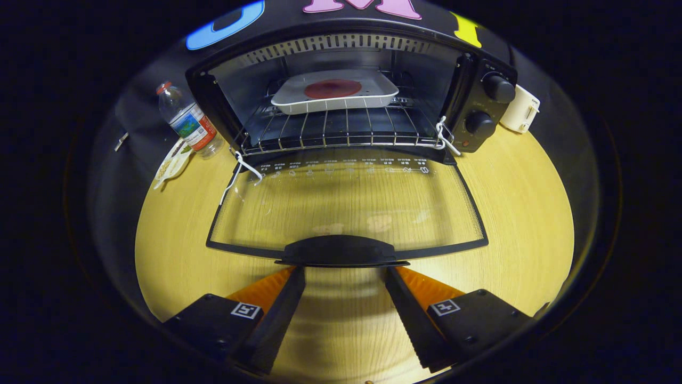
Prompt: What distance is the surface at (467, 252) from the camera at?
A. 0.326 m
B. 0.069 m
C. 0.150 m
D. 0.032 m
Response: C. 0.150 m

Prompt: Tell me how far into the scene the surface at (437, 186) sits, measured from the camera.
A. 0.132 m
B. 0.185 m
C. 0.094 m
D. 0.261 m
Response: B. 0.185 m

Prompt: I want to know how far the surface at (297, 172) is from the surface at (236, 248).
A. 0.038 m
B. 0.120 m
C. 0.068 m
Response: B. 0.120 m

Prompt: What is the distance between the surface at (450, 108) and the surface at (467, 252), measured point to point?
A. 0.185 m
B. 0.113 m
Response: A. 0.185 m

